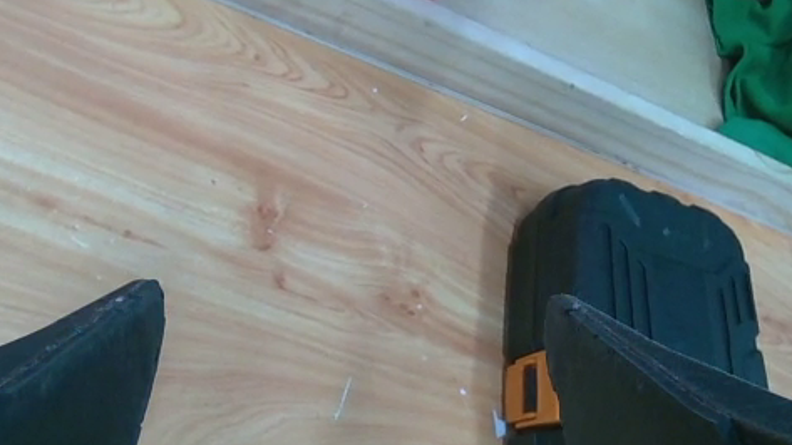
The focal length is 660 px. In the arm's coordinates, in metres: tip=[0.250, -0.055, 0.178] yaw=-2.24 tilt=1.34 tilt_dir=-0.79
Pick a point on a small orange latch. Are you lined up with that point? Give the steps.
Small orange latch: pixel (533, 407)
Spot straight below the gripper: (187, 411)
Offset right in the image ≈ 0.167 m
Offset up in the image ≈ 0.012 m
Image right, in the arm's axes = (cos(yaw), sin(yaw)) = (cos(-2.24), sin(-2.24)) = (-0.620, -0.784)
Image up, in the arm's axes = (-sin(yaw), cos(yaw)) = (0.784, -0.620)
Move = offset right × image right + offset up × image up = 0.167 × (-0.620, -0.784) + 0.012 × (0.784, -0.620) = (-0.094, -0.138) m
New position = tip + move = (0.250, -0.055) + (-0.094, -0.138) = (0.156, -0.193) m
Distance to move = √((-0.094)² + (-0.138)²) = 0.167 m
Lined up (within 0.02 m)? 0.167 ≥ 0.02, so no
